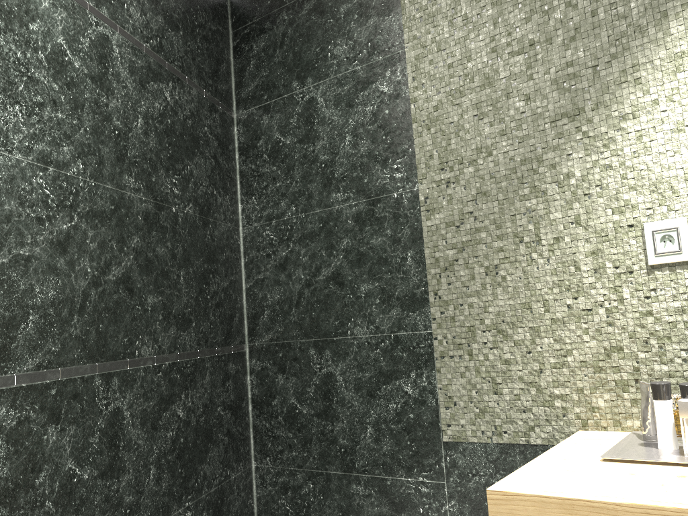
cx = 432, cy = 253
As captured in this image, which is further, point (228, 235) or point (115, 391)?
point (228, 235)

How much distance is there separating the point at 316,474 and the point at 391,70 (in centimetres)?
170

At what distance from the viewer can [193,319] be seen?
229 centimetres

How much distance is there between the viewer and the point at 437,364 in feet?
7.15

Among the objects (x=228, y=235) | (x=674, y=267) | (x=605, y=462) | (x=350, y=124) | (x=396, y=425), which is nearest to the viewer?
(x=605, y=462)

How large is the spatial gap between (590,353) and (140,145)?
5.53 feet

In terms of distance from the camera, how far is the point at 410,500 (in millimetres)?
2219

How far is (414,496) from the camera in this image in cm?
221

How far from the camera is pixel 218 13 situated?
9.20ft

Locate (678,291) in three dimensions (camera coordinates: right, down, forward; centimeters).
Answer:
(73, 11, 173)

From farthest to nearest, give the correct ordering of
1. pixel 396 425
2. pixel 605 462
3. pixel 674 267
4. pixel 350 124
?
1. pixel 350 124
2. pixel 396 425
3. pixel 674 267
4. pixel 605 462

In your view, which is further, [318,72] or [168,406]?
[318,72]

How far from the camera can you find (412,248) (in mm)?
2265

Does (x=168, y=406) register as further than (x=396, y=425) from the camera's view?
No

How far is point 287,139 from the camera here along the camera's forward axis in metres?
2.66

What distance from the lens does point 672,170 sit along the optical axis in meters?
1.76

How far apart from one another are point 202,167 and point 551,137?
1.47 metres

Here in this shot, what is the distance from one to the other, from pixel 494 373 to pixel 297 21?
180 cm

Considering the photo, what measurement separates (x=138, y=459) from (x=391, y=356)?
3.03 ft

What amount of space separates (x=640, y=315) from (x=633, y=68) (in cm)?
77

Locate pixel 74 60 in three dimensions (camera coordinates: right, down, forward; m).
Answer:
(-1.07, -0.58, 1.76)

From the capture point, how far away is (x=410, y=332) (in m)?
2.25

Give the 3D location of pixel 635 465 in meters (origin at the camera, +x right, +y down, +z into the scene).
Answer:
(0.49, 0.51, 1.42)
